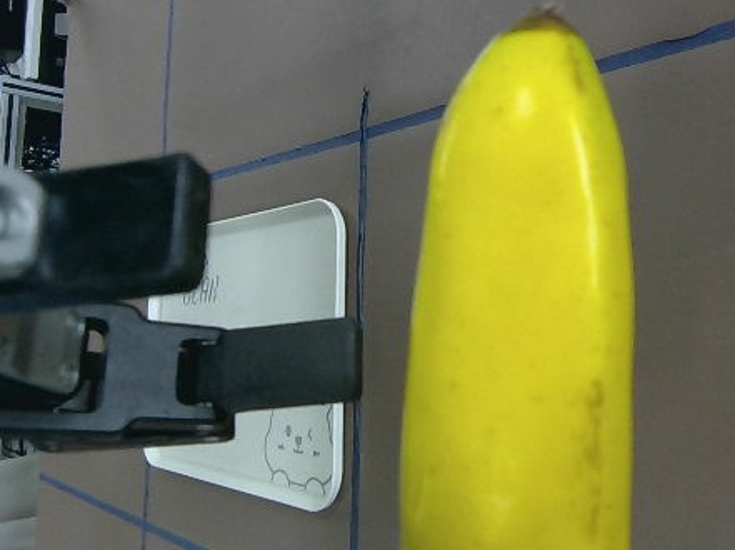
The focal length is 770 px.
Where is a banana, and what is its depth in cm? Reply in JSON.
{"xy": [515, 469], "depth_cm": 11.6}
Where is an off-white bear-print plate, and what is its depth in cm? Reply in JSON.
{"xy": [275, 260], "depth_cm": 74.4}
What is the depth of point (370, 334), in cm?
63.2
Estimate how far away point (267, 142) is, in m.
0.78
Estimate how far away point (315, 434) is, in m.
0.67
